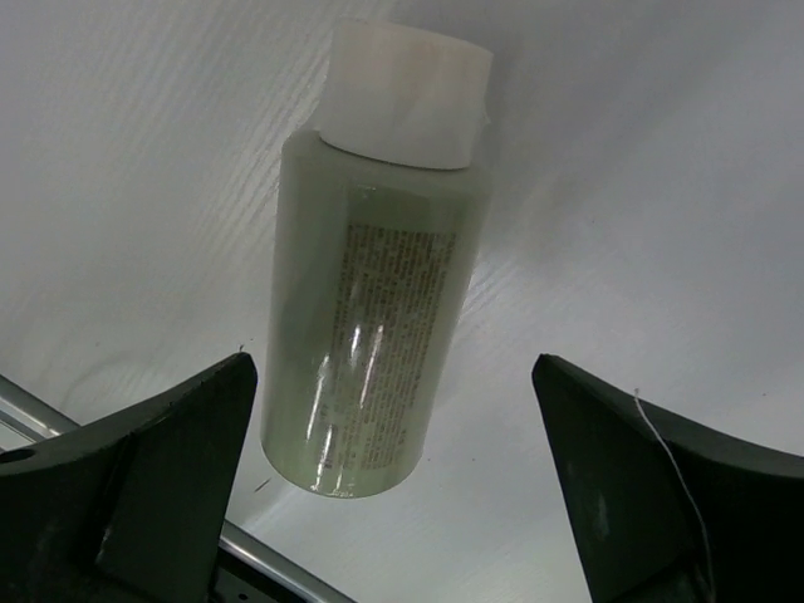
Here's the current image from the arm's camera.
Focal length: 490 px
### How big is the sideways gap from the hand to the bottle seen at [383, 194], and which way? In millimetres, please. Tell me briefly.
Looks like 4 mm to the left.

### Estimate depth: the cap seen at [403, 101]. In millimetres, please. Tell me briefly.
The cap seen at [403, 101] sits about 130 mm away.

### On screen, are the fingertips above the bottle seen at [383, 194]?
No.

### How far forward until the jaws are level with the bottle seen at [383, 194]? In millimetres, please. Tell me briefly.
Close to 25 mm.

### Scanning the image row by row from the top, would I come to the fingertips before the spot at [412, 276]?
No.

